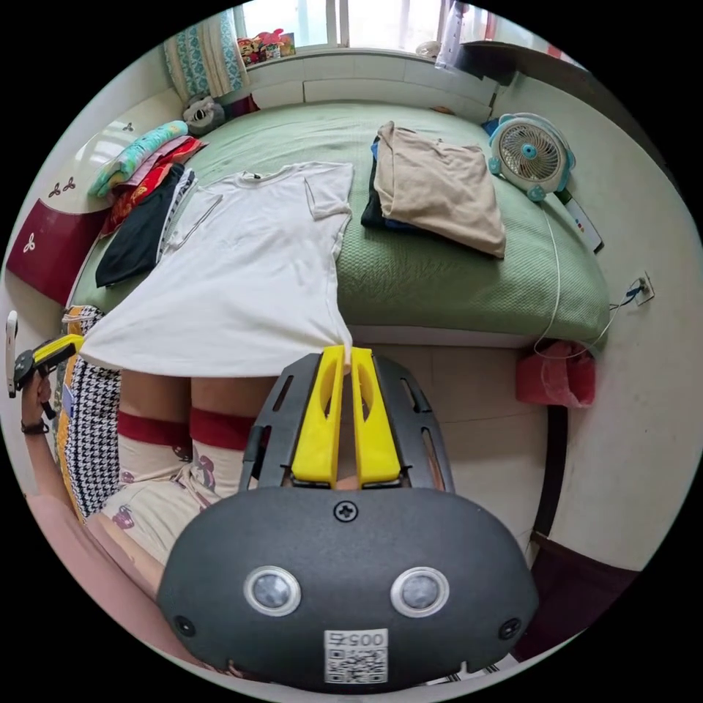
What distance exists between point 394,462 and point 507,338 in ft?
3.04

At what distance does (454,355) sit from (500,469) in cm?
62.9

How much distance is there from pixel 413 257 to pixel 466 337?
1.734 feet

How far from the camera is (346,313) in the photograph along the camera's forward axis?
0.44m

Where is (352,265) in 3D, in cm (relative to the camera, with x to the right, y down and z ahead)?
(-0.5, -17.7, 37.9)

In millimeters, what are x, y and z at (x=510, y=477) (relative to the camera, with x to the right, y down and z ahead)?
(789, 614, 759)

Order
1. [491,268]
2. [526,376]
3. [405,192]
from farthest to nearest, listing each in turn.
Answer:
[526,376]
[491,268]
[405,192]

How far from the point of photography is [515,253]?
38.5 cm

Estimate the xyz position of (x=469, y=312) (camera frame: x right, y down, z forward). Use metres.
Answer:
(0.254, -0.097, 0.409)

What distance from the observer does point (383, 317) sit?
17.55 inches

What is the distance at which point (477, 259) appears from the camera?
373 mm

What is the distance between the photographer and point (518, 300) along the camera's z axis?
385 millimetres

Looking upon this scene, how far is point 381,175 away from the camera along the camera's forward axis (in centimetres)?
32.9

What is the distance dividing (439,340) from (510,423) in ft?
1.90

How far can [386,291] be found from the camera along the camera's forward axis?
39.6cm

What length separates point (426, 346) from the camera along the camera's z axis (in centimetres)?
90.5

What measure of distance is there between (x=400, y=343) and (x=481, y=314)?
0.47 metres

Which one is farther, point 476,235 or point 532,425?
point 532,425

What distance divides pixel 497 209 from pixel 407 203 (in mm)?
248

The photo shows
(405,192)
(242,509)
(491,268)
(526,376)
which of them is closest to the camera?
(242,509)

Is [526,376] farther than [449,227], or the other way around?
[526,376]

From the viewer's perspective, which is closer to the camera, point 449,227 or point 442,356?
point 449,227

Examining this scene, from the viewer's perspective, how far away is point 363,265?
378 mm
